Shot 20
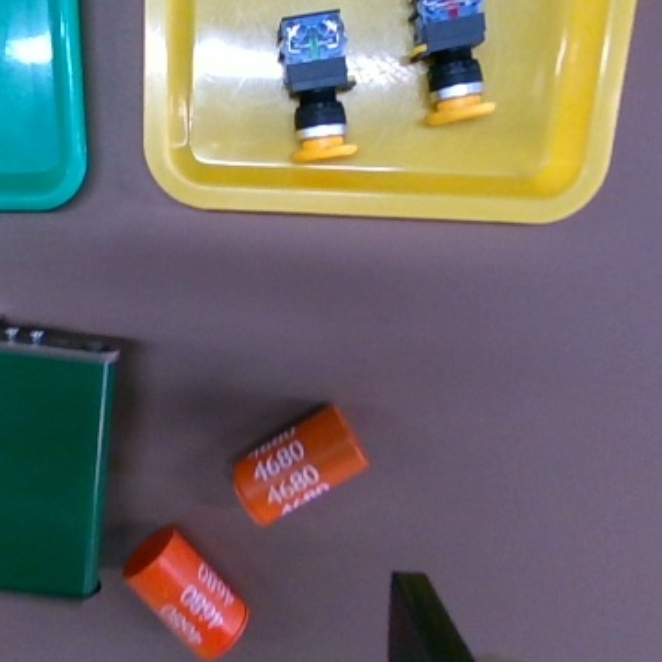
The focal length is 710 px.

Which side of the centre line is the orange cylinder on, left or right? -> left
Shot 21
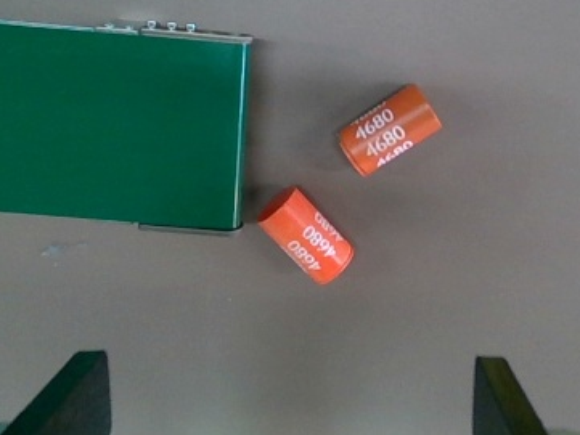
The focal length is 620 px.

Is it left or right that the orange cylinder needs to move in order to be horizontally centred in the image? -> left
